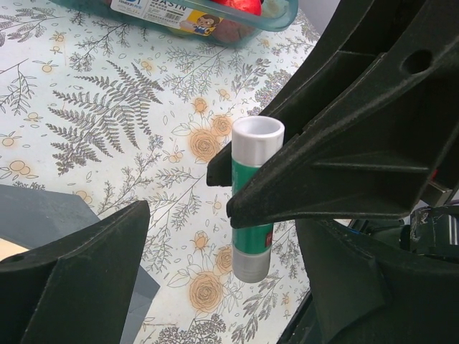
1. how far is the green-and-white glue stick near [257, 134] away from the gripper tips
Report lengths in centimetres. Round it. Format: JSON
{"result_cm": 6}
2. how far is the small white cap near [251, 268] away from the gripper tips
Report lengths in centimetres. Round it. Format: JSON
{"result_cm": 3}
